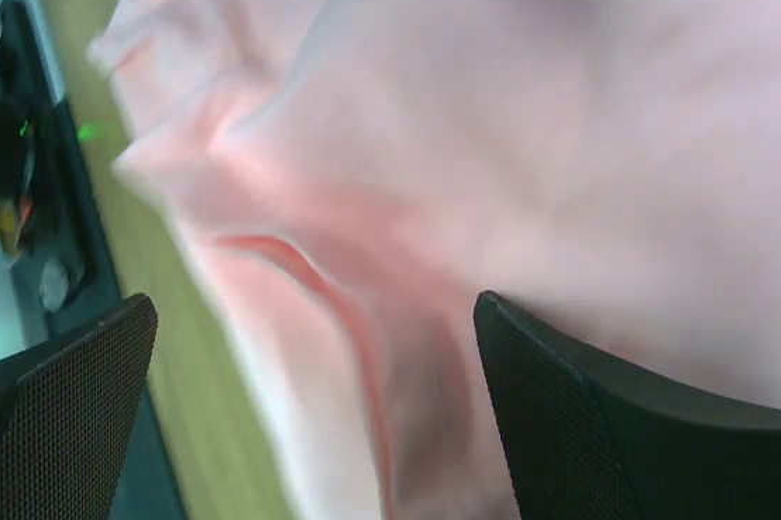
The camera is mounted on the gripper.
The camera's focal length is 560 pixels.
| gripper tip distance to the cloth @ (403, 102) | 6.7 cm. |
